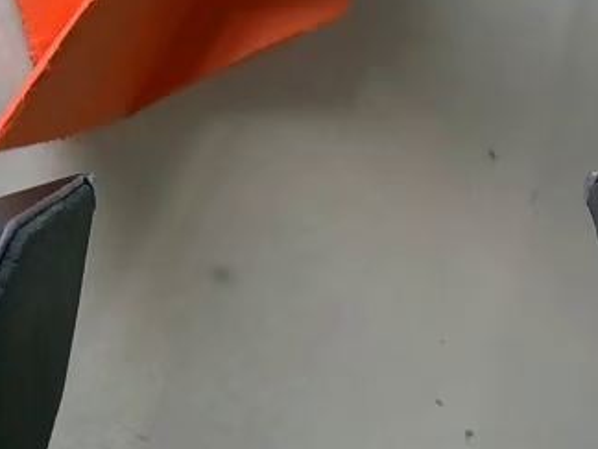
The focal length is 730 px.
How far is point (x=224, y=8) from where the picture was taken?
17.1 centimeters
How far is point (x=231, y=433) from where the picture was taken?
14.1 centimeters
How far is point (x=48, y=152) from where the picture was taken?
14.6 centimeters
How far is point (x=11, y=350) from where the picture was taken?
7.1 centimeters
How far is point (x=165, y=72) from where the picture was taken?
16.1 centimeters
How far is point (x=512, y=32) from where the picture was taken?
20.8 centimeters
